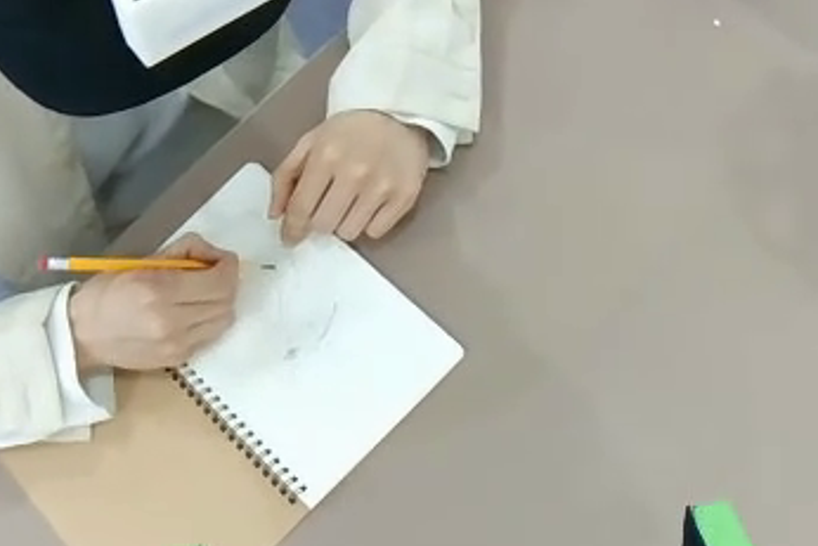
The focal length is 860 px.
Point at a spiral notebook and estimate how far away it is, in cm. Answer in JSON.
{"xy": [218, 450], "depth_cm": 54.5}
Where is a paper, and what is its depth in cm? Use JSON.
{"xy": [329, 355], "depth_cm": 55.4}
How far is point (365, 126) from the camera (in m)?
0.540
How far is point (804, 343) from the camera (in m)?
0.516
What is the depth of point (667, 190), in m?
0.561
